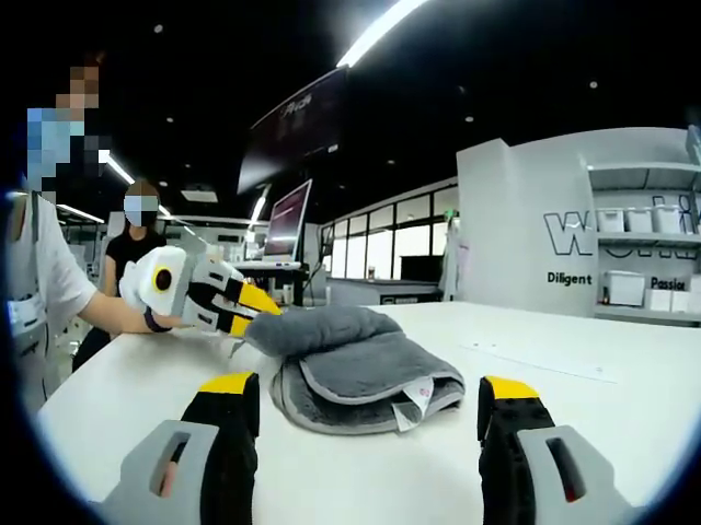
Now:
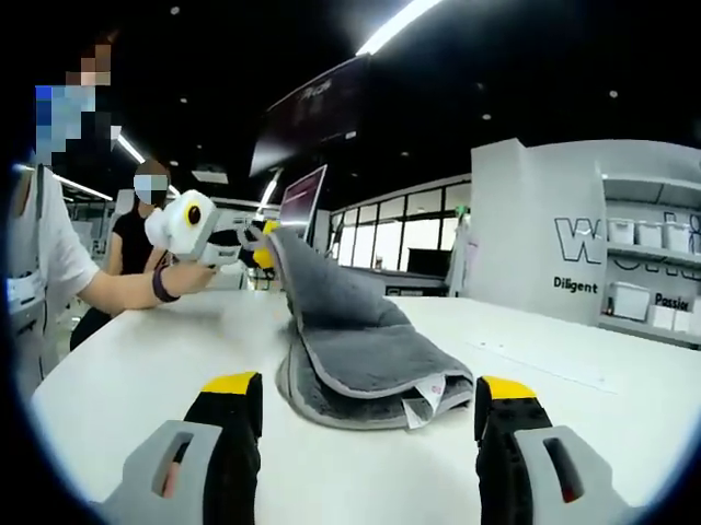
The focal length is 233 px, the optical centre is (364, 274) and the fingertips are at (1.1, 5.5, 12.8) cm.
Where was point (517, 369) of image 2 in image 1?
[511, 367]
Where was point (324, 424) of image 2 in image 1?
[316, 431]
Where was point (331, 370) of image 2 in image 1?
[320, 379]
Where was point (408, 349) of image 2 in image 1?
[396, 355]
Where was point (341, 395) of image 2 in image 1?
[330, 402]
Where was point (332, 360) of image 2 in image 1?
[322, 370]
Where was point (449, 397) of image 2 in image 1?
[438, 399]
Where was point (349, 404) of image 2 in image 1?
[340, 410]
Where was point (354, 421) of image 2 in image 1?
[345, 427]
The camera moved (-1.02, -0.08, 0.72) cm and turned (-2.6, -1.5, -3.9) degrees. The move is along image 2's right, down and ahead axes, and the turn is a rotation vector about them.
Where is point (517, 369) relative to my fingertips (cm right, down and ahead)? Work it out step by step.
Same point in image 1: (511, 367)
Lens distortion: too large to triangulate
Depth ≈ 25.5 cm
Right of the camera ≈ 21.3 cm
Down from the camera ≈ 13.3 cm
From the fingertips = (right, down, depth) - fingertips = (21.3, 13.3, 25.5) - (1.1, 5.5, 12.8) = (20.2, 7.8, 12.7) cm
Between the fingers? no
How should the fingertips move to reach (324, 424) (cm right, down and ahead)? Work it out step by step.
Same point in image 1: (316, 431)
Lens distortion: too large to triangulate
Depth ≈ 14.1 cm
Right of the camera ≈ -2.9 cm
Down from the camera ≈ 10.9 cm
From the fingertips = (right, down, depth) - fingertips = (-2.9, 10.9, 14.1) - (1.1, 5.5, 12.8) = (-4.0, 5.4, 1.3) cm
Between the fingers? no
